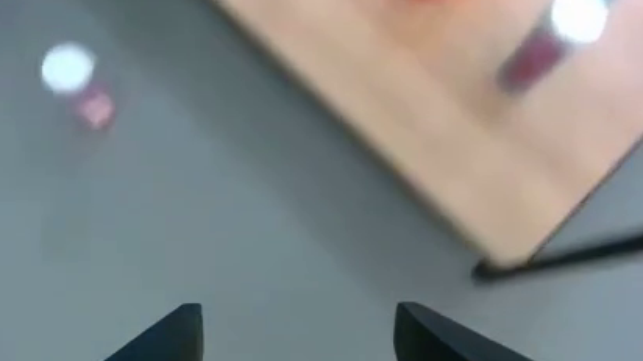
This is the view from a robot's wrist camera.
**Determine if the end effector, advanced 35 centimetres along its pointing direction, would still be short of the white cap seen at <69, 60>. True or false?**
false

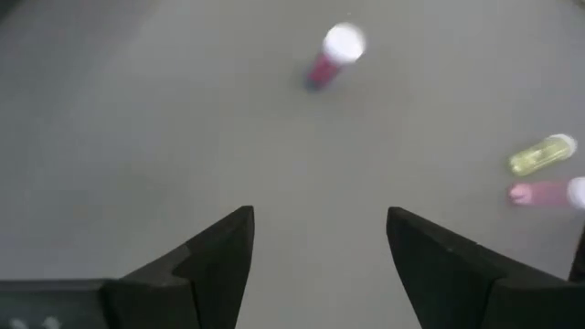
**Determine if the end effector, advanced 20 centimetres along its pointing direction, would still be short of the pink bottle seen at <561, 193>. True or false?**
false

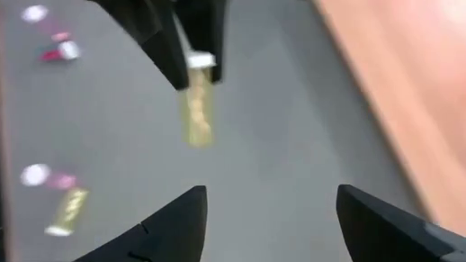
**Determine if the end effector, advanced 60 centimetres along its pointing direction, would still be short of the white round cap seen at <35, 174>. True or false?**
false

